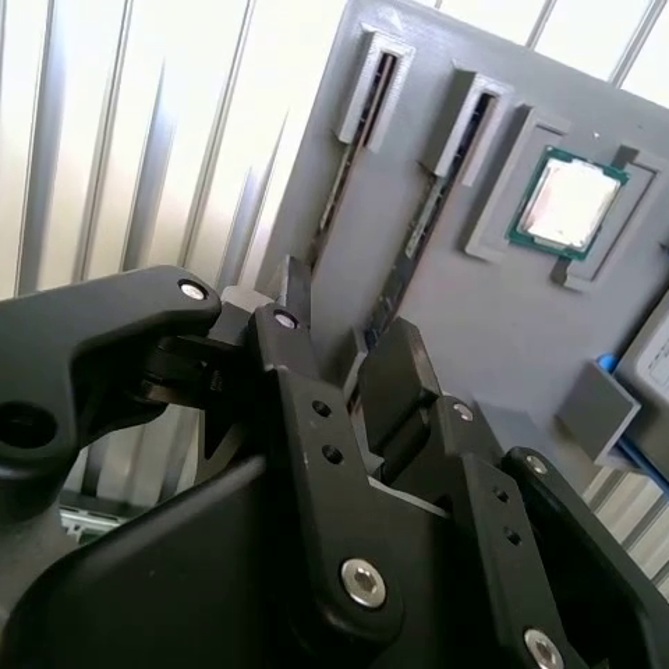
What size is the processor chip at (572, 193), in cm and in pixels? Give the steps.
True size ≈ 3.6 cm
Endpoints: (546, 251), (587, 161)
Size in the image = √((587 - 546)² + (251 - 161)²) = 99 px
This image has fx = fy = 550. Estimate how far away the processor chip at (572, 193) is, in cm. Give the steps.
Depth = focal length × true size / size in the image = 550 × 3.6 / 99 = 20.0 cm
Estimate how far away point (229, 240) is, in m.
0.23
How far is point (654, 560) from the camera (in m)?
0.34
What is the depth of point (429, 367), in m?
0.14
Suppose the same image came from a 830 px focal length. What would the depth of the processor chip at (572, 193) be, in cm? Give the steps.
Depth = focal length × true size / size in the image = 830 × 3.6 / 99 = 30.2 cm
